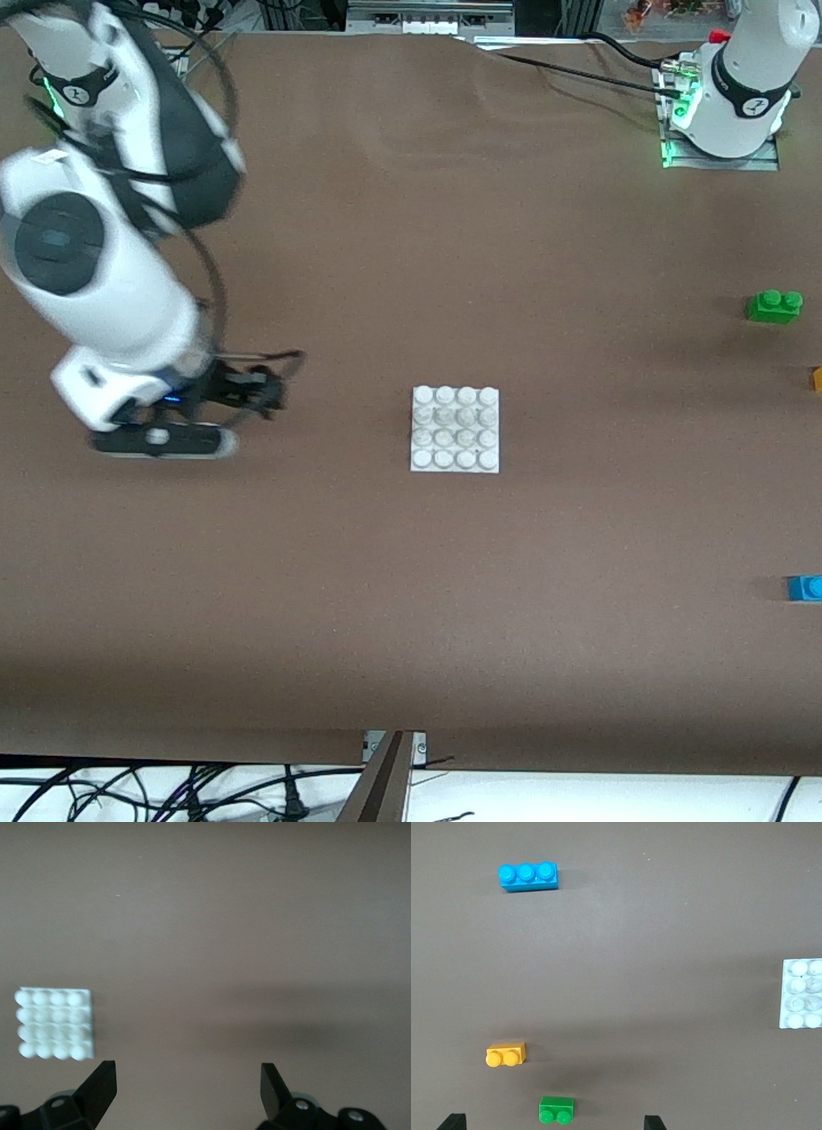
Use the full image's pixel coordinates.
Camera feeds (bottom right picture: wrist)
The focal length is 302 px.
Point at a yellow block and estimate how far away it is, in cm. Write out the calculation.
Pixel: (506, 1054)
Opposite edges: (487, 1055), (526, 1053)
Span in the image = √((526 - 487)² + (1055 - 1053)²) = 39 px
Actual span ≈ 6.9 cm
Depth = focal length × actual span / span in the image = 302 × 6.9 / 39 = 53.4 cm
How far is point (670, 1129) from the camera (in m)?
0.598
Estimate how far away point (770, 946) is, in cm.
53.7
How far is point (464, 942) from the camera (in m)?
0.551
